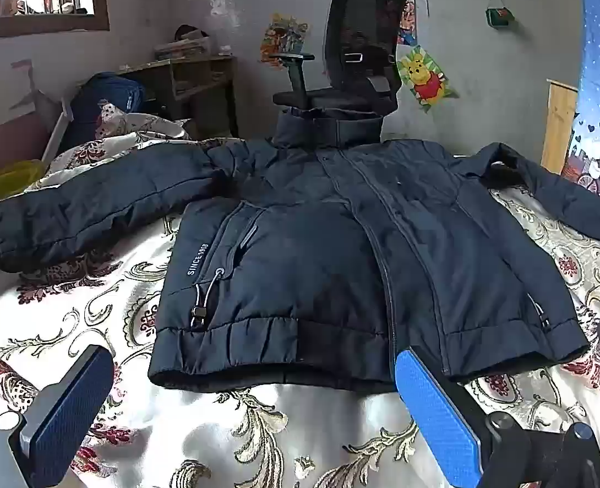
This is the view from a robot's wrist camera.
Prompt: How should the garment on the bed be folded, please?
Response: Fold the sleeves inward first, then fold it in half

Prompt: Determine the distance from the black office chair at [349, 56] to the surface at [202, 411]. Reply in plain English.
Response: approx 127.6 cm

Prompt: how far away is the patterned bedspread at [228, 464] from the camera in this shot
Reply in plain English.
Response: Estimated at 16.4 cm.

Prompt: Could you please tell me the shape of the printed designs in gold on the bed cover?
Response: Curling, leafy scrolls

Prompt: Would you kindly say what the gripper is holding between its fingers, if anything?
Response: Nothing; it's empty

Prompt: what is distance between the dark navy padded jacket at [338, 254] and the patterned bedspread at [228, 464]
Reply in plain English.
Response: approx 18.5 cm

Prompt: Judging from the image, how far is the surface at [281, 280] from the surface at [171, 172]? Reply in plain English.
Response: 32.5 cm

